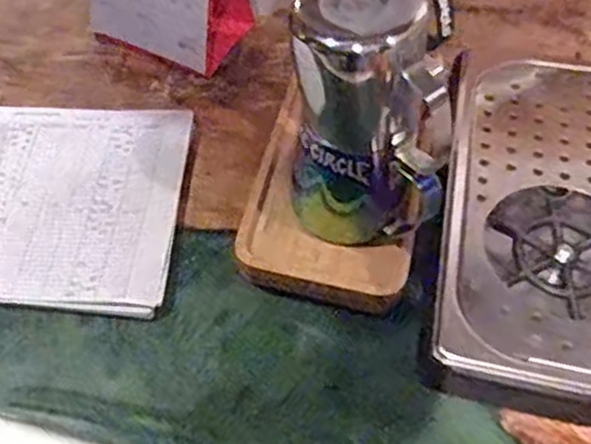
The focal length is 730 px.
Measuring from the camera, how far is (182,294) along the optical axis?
59.0cm

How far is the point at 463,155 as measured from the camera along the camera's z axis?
622 millimetres

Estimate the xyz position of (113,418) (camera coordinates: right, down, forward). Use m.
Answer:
(-0.138, 0.147, 0.546)

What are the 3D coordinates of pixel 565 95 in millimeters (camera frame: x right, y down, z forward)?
(235, -112, 663)

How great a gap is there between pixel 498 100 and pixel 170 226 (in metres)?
0.308

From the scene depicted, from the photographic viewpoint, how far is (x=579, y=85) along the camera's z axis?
66.9cm

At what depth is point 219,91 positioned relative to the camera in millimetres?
734

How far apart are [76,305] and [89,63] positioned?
0.974 feet

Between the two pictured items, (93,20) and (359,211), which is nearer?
(359,211)

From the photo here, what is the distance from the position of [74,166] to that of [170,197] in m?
0.101

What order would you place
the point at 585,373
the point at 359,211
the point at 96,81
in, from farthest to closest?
the point at 96,81
the point at 359,211
the point at 585,373

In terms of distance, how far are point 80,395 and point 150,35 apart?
0.365 m

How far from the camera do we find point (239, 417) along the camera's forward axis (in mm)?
548

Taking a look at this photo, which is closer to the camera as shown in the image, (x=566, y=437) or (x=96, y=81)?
(x=566, y=437)

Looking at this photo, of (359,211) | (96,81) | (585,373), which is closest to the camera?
(585,373)

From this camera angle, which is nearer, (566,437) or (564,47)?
(566,437)

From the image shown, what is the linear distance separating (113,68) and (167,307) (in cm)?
30.2

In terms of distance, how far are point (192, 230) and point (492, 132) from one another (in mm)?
270

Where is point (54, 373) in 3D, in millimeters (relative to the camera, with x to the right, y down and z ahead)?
(-190, 118, 564)

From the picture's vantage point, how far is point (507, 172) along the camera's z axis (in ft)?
2.021

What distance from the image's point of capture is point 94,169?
2.139 ft

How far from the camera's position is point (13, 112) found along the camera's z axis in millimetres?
699

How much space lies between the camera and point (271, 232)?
59.2 cm
